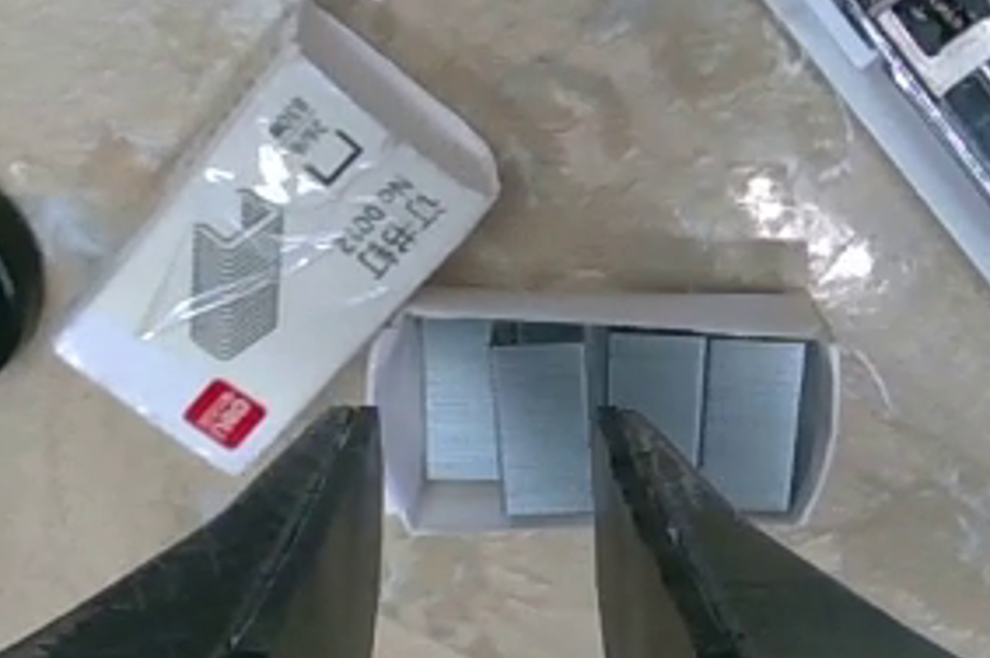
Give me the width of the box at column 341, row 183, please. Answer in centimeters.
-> 3 cm
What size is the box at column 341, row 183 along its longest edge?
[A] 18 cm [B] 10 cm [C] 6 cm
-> C
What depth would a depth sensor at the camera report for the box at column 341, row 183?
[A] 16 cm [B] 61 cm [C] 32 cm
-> A
